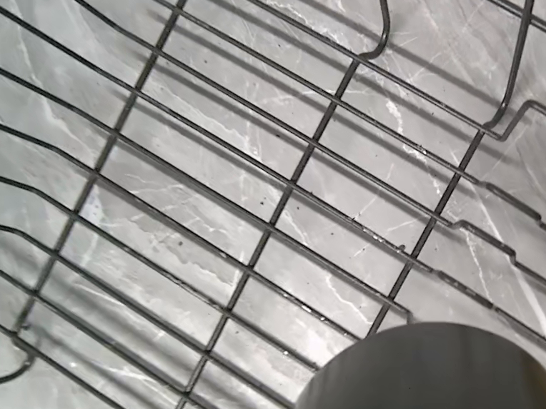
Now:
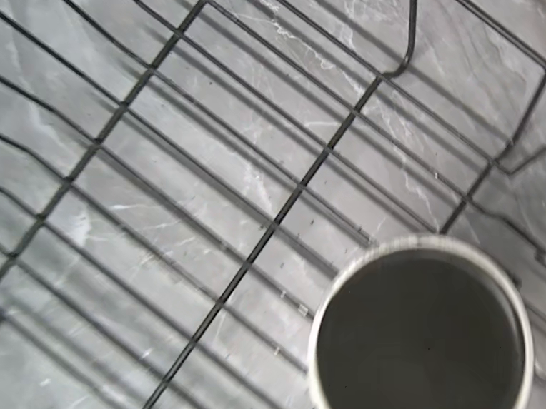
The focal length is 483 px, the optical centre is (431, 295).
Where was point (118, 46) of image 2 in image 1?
[122, 34]
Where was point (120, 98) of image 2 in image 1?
[131, 83]
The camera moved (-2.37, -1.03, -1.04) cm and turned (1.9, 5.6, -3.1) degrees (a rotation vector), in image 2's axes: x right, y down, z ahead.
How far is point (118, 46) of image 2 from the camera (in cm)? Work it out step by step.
In image 1: (122, 34)
Lens distortion: small, but non-square pixels can throw off triangulation
Depth ≈ 29.1 cm
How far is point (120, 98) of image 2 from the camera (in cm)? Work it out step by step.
In image 1: (131, 83)
Lens distortion: small, but non-square pixels can throw off triangulation
Depth ≈ 29.1 cm
